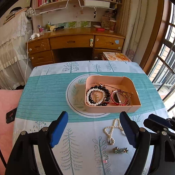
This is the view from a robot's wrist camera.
Find the depth of the plate at (72, 97). Roughly is fine. 29 cm from the camera.
Depth of point (49, 65) from the viewer? Roughly is fine. 43 cm or so.
Where along the depth axis is point (140, 44), counting from the camera? Roughly is fine. About 69 cm from the camera.
Tell me whether point (103, 108) is closer to the camera than point (71, 97). Yes.
does the camera sit more than 70 cm from point (119, 81) No.
